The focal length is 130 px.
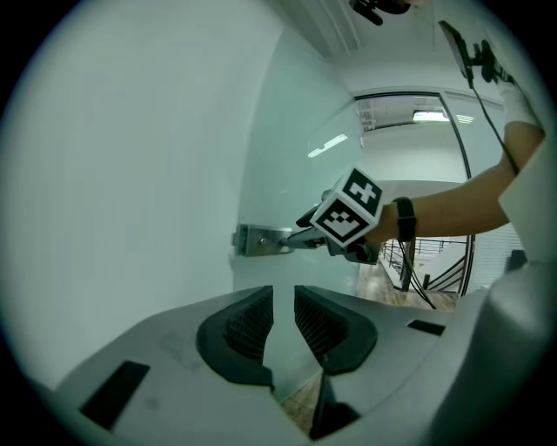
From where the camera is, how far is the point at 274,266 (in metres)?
0.364

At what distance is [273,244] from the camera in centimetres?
34.0

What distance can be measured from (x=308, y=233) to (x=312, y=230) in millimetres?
11

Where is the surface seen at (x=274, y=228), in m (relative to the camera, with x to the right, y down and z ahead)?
(-0.016, 0.016, 0.341)

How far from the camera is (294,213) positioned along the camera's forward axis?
417 mm

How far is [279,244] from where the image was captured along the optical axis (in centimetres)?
35.2

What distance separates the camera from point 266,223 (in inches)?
13.70

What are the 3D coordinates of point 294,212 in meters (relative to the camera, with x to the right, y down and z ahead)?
(0.045, -0.031, 0.418)

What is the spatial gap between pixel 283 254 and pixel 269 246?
7.2 cm

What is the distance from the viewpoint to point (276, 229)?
0.344m

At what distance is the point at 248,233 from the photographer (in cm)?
29.4

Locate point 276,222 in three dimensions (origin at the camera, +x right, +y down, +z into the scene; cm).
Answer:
(-1.2, 0.0, 37.0)

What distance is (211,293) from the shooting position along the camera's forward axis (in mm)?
247

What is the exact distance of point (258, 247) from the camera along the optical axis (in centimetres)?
31.1

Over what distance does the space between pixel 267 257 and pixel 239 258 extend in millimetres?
81
